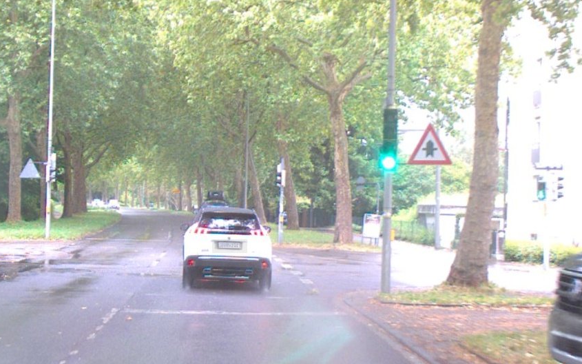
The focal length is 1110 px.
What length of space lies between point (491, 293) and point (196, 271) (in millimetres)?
5583

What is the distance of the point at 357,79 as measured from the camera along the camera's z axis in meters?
44.2

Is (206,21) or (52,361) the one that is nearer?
(52,361)

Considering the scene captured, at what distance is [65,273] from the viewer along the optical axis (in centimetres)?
2493

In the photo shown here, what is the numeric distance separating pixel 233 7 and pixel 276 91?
916 inches

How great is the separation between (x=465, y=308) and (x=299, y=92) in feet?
112

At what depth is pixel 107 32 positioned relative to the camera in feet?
175

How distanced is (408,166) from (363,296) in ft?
7.91

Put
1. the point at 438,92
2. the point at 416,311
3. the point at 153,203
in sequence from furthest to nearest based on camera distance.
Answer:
the point at 438,92 → the point at 153,203 → the point at 416,311

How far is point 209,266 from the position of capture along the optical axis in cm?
2095

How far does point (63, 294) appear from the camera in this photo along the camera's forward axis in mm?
18960

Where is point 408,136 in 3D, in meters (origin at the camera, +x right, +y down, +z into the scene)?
(2.12, -0.79, 20.18)

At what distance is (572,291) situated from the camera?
8139 mm

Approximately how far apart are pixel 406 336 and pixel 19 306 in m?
6.38

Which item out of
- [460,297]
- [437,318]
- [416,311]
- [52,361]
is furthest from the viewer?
[460,297]

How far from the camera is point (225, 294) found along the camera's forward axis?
20.9 meters

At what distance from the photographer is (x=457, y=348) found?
1231 cm

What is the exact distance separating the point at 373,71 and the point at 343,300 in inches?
1042

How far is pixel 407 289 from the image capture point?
2227 cm

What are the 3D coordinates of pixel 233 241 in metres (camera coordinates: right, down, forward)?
(-1.11, 1.08, 21.12)

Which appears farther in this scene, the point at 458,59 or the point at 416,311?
the point at 458,59

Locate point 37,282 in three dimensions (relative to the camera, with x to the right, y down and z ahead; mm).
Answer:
(-4978, 1891, 21736)

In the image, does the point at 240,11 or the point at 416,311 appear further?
the point at 240,11
